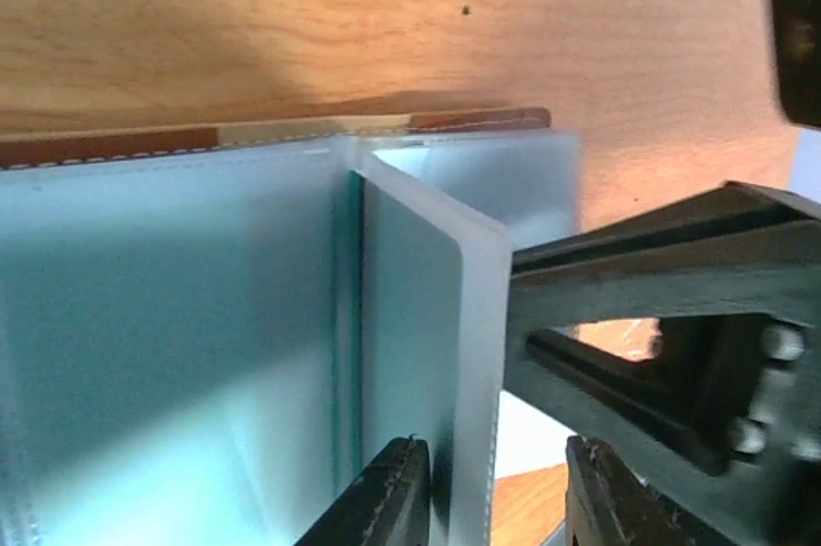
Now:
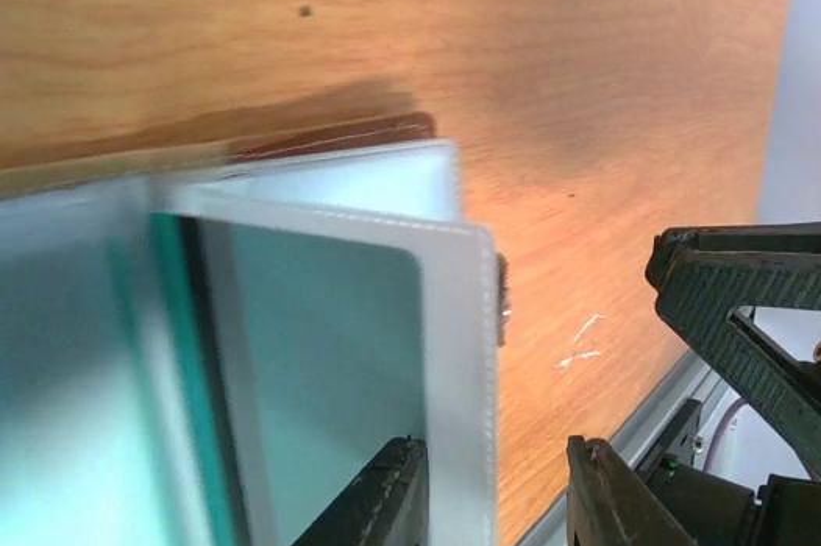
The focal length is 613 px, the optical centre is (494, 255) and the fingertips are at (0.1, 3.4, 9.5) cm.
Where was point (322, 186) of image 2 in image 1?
[466, 163]
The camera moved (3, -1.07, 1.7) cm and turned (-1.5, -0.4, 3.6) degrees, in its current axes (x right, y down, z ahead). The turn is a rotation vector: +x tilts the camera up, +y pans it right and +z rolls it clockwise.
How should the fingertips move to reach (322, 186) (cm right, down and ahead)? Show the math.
Match in image 1: (466, 163)
Lens distortion: small
Without the rotation = (466, 163) rotated by (1.5, 0.4, -3.6) degrees = (464, 148)
Disparity in x = 464 − 322 = 142 px
Pixels from centre = 464 − 494 = -30 px
Depth = (focal length × move right − pixels from centre × move ahead) ÷ disparity = (613 × 3 − (-30) × 1.7) ÷ 142 = (1839 − (-51)) ÷ 142 = 1890 ÷ 142 = 13.3 cm
Right of the camera = (x − centre x) × depth ÷ focal length = (322 − 494) × 13.3 ÷ 613 = -3.7 cm
Down from the camera = (y − centre y) × depth ÷ focal length = (186 − 255) × 13.3 ÷ 613 = -1.5 cm
Offset = (right, down, depth) − fingertips = (-3.7, -1.5, 13.3) − (0.1, 3.4, 9.5) = (-3.8, -4.9, 3.8) cm
Between the fingers? no
